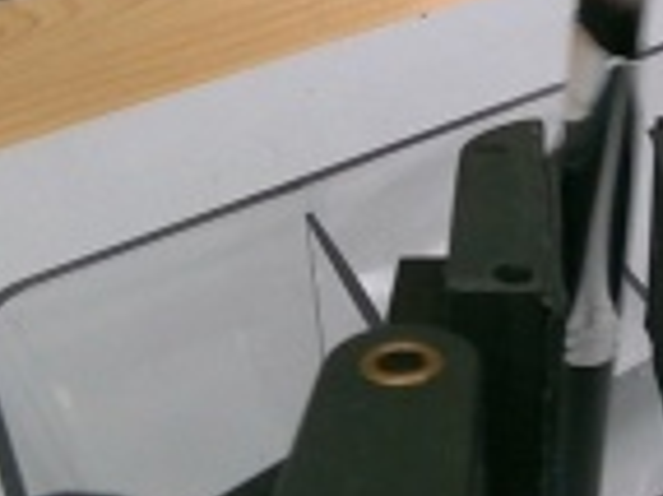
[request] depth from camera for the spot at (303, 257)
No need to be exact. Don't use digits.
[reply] Fourteen centimetres
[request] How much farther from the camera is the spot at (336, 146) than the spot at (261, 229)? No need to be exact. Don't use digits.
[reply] Fourteen centimetres
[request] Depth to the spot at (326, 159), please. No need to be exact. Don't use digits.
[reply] Twenty-eight centimetres
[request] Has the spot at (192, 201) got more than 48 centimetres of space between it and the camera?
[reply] No
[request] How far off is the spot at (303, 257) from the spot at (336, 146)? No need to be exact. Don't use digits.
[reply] Fourteen centimetres
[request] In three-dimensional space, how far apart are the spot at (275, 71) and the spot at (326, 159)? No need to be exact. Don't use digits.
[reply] Four centimetres
